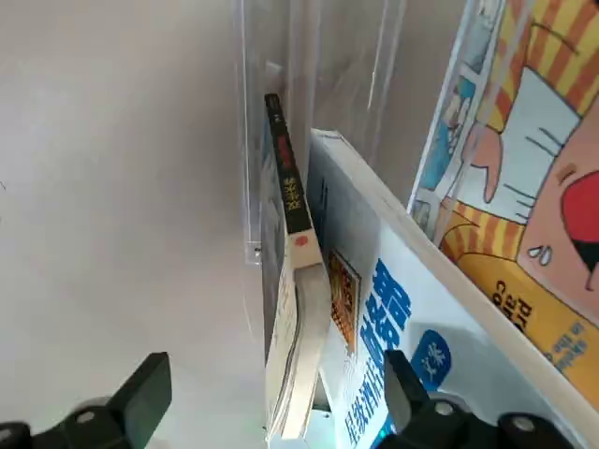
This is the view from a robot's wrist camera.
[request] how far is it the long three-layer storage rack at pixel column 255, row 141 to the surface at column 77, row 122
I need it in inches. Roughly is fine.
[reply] Around 6 inches, point to point.
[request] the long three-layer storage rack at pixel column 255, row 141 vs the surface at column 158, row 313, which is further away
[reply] The surface at column 158, row 313 lies farther out.
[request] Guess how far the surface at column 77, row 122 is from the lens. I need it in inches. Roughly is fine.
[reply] It's 13 inches away.
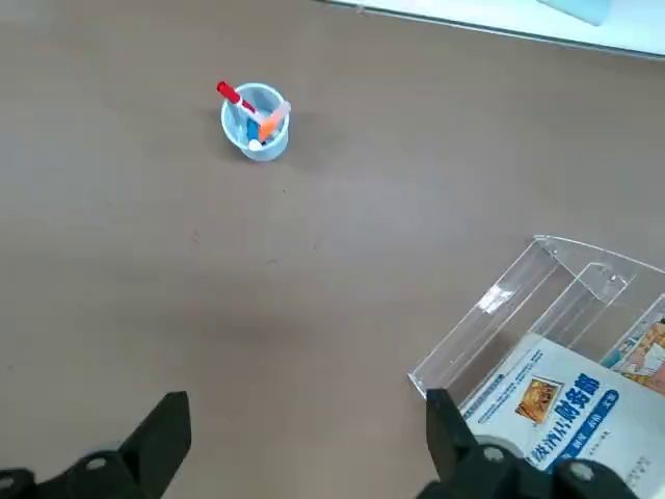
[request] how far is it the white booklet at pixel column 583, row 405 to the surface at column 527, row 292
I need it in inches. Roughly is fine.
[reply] Around 9 inches, point to point.
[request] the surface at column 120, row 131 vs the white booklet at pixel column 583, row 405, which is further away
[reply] The surface at column 120, row 131 lies farther out.
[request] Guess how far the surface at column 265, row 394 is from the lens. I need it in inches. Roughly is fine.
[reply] It's 26 inches away.
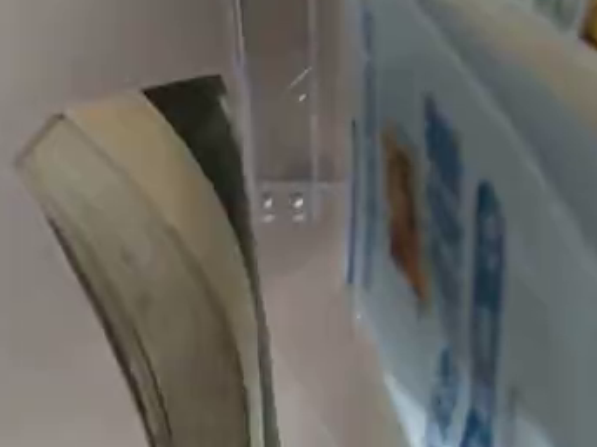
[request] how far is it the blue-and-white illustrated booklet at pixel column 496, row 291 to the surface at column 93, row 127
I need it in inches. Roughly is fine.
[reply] Around 4 inches, point to point.
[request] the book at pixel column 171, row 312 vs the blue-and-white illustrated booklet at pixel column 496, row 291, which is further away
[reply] The blue-and-white illustrated booklet lies farther out.
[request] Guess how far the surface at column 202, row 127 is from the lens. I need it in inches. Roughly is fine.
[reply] It's 6 inches away.
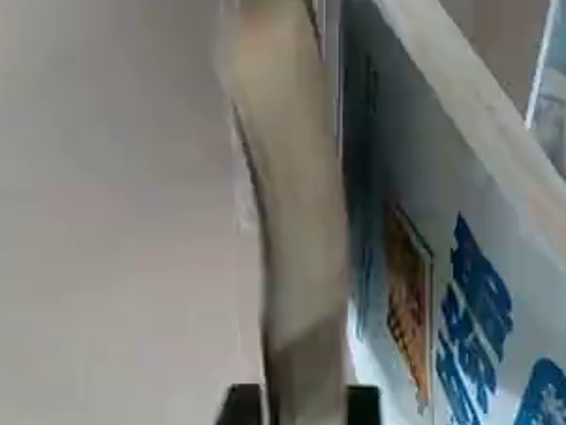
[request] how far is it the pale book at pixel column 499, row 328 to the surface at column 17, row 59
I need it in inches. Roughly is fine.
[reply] Around 12 inches, point to point.
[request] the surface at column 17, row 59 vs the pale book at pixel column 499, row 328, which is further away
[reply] The surface at column 17, row 59 lies farther out.
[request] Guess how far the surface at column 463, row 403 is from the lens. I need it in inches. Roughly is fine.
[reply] It's 7 inches away.
